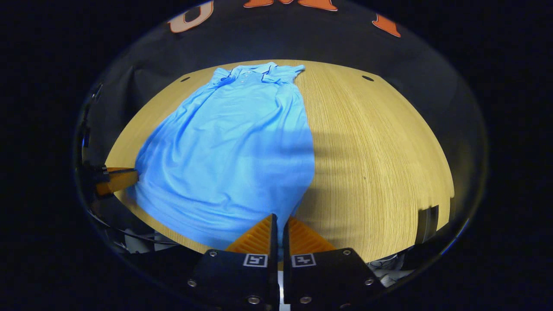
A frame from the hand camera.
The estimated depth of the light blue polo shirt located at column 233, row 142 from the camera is 7.6 inches.
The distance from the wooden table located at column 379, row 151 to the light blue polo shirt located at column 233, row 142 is 9.1 inches.
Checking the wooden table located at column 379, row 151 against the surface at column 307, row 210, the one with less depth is the surface at column 307, row 210.
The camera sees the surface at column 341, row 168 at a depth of 6.6 inches.
